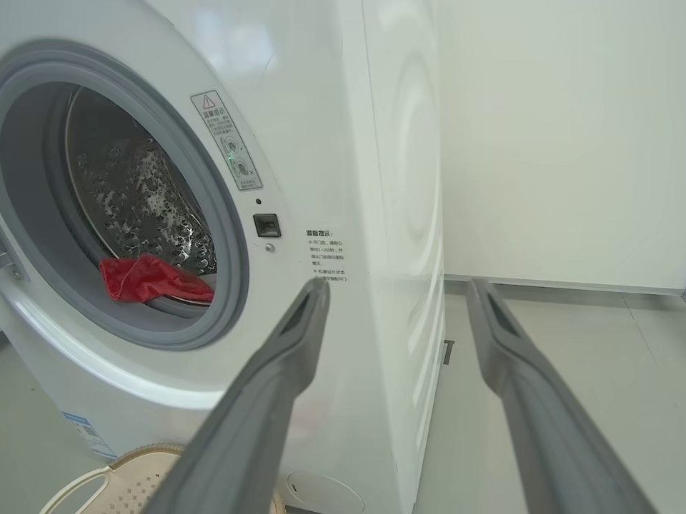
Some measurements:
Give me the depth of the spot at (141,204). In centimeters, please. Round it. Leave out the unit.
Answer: 67
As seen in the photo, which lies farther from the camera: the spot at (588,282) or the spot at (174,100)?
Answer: spot at (588,282)
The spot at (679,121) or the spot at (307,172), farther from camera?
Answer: spot at (679,121)
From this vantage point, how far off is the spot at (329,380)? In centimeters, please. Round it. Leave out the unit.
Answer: 36
